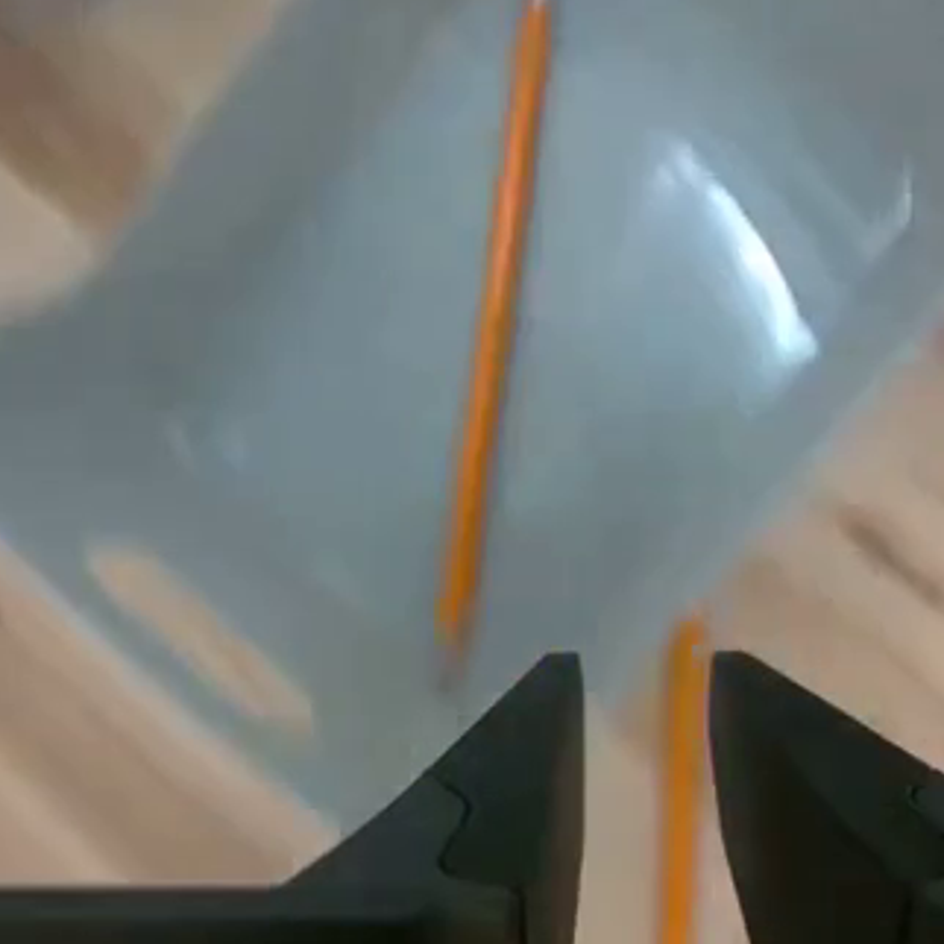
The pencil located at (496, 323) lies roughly 153 mm from the fingertips.
